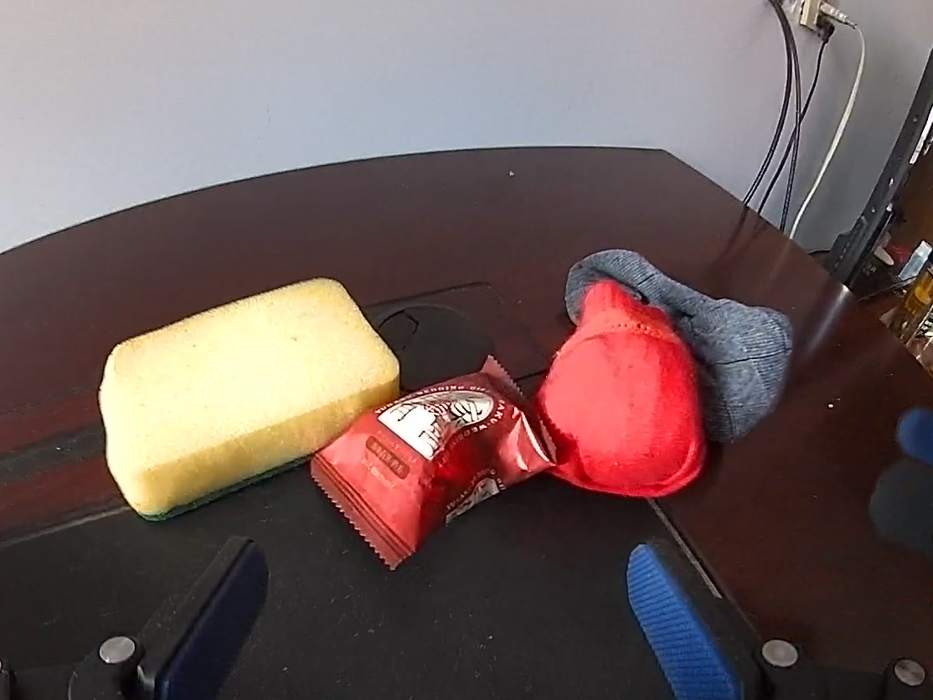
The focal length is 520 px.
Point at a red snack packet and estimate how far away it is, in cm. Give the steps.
Location: (440, 463)
Edges: (342, 514), (523, 398)
Apparent size = sqrt((523 - 342)**2 + (514 - 398)**2) = 215 px
Actual size ~ 6.7 cm
Distance from the camera = focal length * actual size / apparent size = 520 * 6.7 / 215 = 16.2 cm
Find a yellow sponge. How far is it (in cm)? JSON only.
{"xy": [247, 388], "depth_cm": 15.9}
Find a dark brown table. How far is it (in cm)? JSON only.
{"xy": [608, 203], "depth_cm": 35.3}
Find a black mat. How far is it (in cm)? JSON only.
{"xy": [440, 664], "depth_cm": 13.6}
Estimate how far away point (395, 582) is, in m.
0.152
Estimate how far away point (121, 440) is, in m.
0.140
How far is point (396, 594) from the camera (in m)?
0.150
